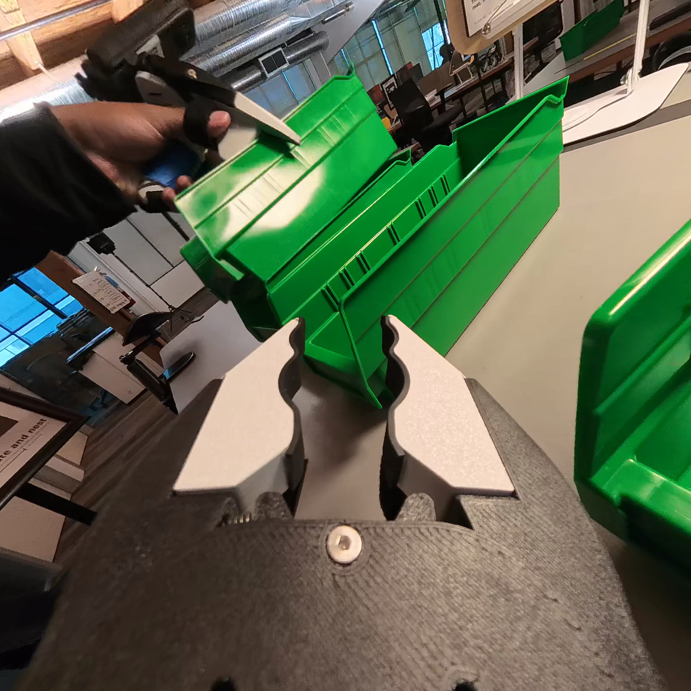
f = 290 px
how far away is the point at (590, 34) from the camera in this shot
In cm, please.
129.9 centimeters
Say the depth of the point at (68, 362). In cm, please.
307.8 centimeters
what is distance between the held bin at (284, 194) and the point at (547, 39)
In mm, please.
6086 millimeters
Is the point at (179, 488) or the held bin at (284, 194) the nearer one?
the point at (179, 488)
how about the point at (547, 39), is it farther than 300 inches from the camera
no
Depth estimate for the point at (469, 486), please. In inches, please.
2.5 inches
